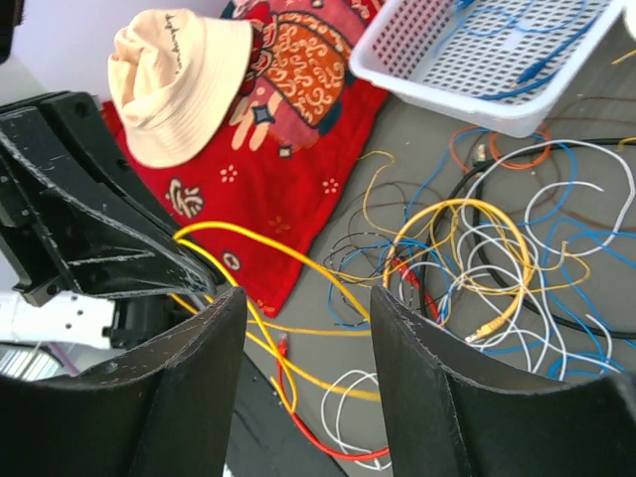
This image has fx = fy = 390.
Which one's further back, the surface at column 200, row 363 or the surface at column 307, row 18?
surface at column 307, row 18
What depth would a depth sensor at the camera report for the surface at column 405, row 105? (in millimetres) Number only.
566
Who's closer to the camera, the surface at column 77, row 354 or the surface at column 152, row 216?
surface at column 152, row 216
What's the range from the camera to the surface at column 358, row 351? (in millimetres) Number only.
474
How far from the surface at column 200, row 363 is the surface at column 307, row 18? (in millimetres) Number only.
532
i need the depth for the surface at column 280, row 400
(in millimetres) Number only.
501
